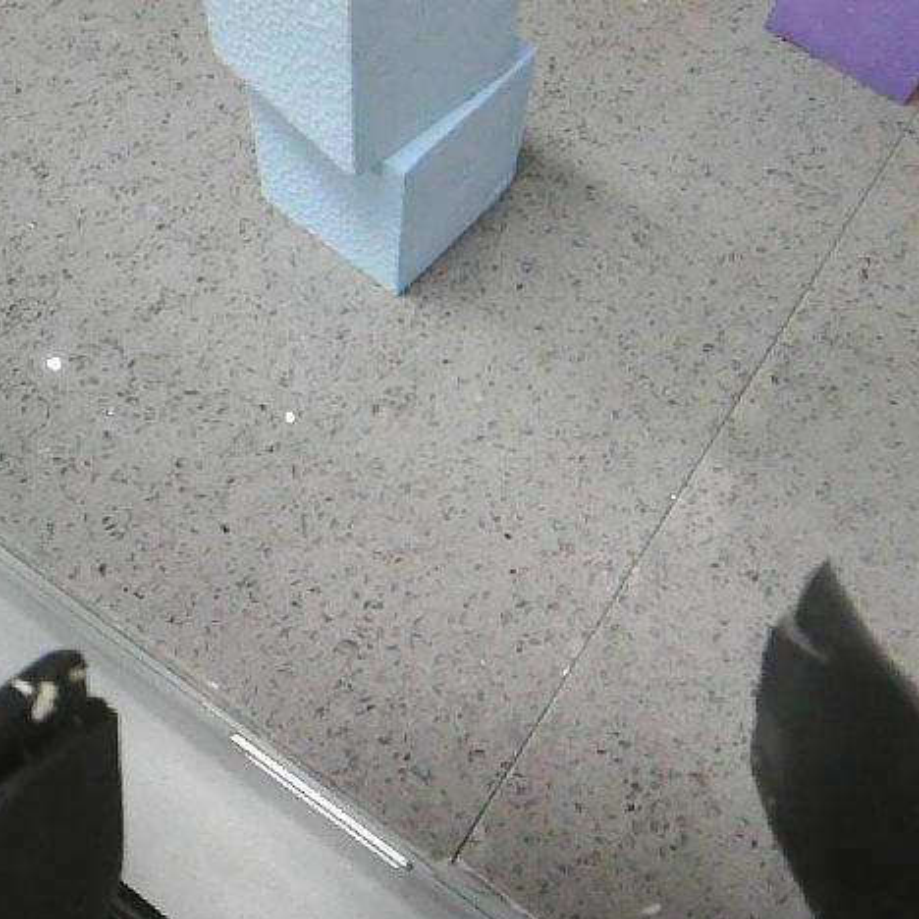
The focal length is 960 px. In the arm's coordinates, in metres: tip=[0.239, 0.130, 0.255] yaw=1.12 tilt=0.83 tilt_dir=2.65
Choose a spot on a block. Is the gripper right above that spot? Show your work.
Block: at (391, 216)
Going straight down, the gripper lands at: (408, 837)
Gap right in the picture ≈ -0.004 m
Gap up in the picture ≈ 0.162 m
Picture right, in the arm's axes = (cos(yaw), sin(yaw)) = (cos(1.12), sin(1.12)) = (0.436, 0.900)
Picture up, in the arm's axes = (-sin(yaw), cos(yaw)) = (-0.900, 0.436)
Move = gap right × picture right + gap up × picture up = -0.004 × (0.436, 0.900) + 0.162 × (-0.900, 0.436) = (-0.148, 0.067) m
Goal = tip + move = (0.239, 0.130) + (-0.148, 0.067) = (0.091, 0.197) m
Length of the move = √((-0.148)² + 0.067²) = 0.162 m
Lined up (within 0.02 m)? 0.162 ≥ 0.02, so no
